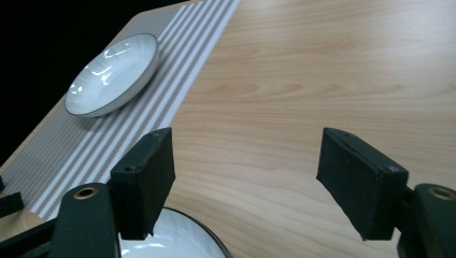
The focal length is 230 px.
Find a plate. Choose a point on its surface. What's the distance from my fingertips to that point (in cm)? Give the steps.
Where the fingertips would meet: at (246, 142), depth ≈ 11.2 cm
Plate: at (117, 72), depth ≈ 42.1 cm
Ahead = object depth - fingertip depth = 42.1 - 11.2 = 30.9 cm
Right of the fingertips ≈ -20.7 cm
Down from the fingertips ≈ -10.8 cm
Total distance = sqrt(ahead^2 + right^2 + down^2) = sqrt(30.9^2 + (-20.7)^2 + (-10.8)^2) = 38.7 cm
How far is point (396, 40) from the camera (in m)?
0.225
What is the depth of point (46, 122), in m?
0.431
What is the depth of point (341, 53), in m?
0.243
